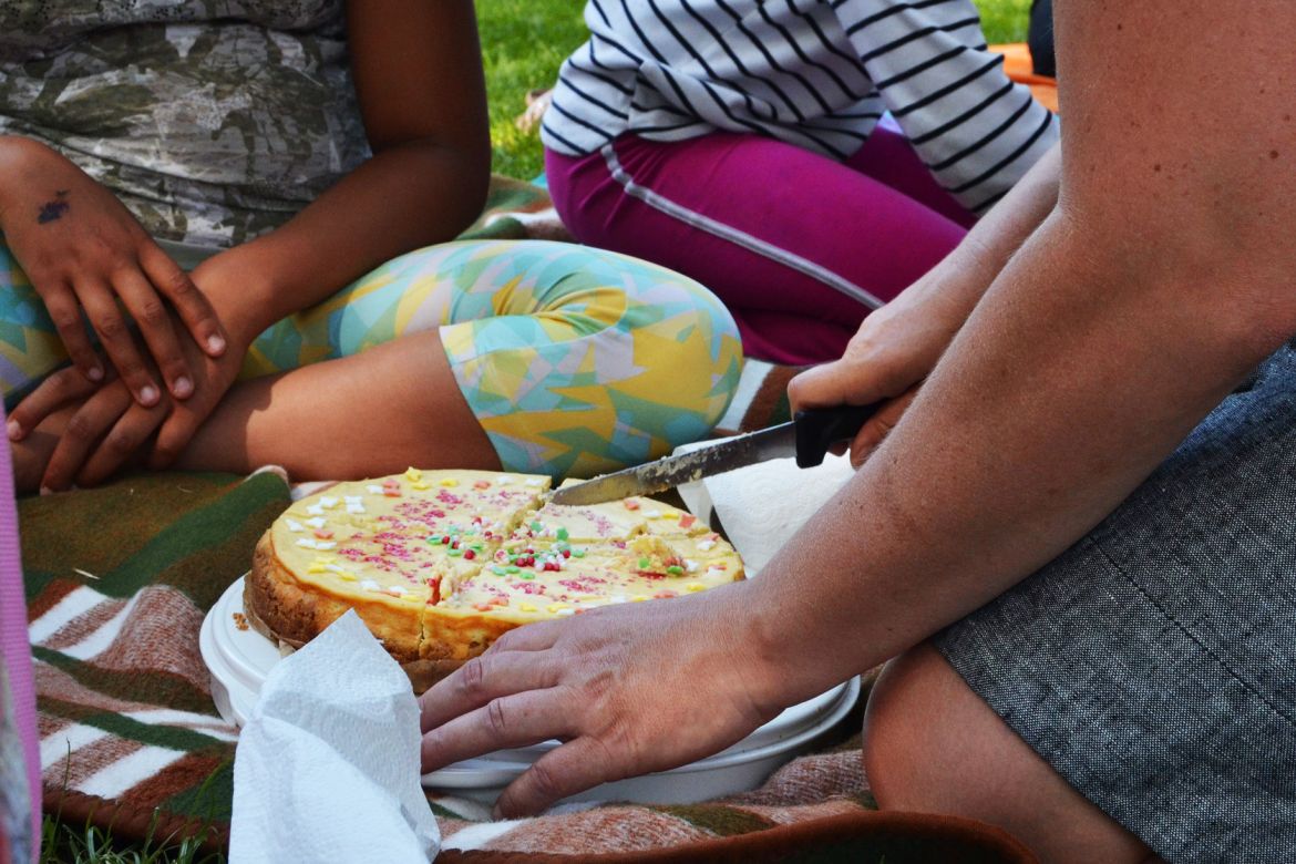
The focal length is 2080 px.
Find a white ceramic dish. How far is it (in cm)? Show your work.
Location: (504, 765)
Endpoints: (208, 667), (821, 740)
Span in pixels = sqrt((821 - 208)^2 + (740 - 667)^2) = 617 px
Real span ≈ 29.6 cm
Depth = focal length * real span / span in pixels = 2080 * 29.6 / 617 = 99.8 cm
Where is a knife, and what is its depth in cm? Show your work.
Location: (729, 456)
Endpoints: (553, 500), (876, 412)
Span in pixels = sqrt((876 - 553)^2 + (500 - 412)^2) = 335 px
Real span ≈ 17.2 cm
Depth = focal length * real span / span in pixels = 2080 * 17.2 / 335 = 106.8 cm
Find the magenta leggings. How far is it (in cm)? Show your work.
Location: (768, 226)
Endpoints: (549, 191), (946, 253)
Span in pixels = sqrt((946 - 549)^2 + (253 - 191)^2) = 402 px
Real span ≈ 30.1 cm
Depth = focal length * real span / span in pixels = 2080 * 30.1 / 402 = 155.7 cm
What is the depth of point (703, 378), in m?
1.348
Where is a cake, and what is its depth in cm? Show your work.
Location: (465, 561)
Endpoints: (248, 576), (730, 549)
Span in pixels = sqrt((730 - 248)^2 + (576 - 549)^2) = 483 px
Real span ≈ 25.9 cm
Depth = focal length * real span / span in pixels = 2080 * 25.9 / 483 = 111.5 cm
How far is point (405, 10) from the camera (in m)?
1.413
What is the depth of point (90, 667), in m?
1.098
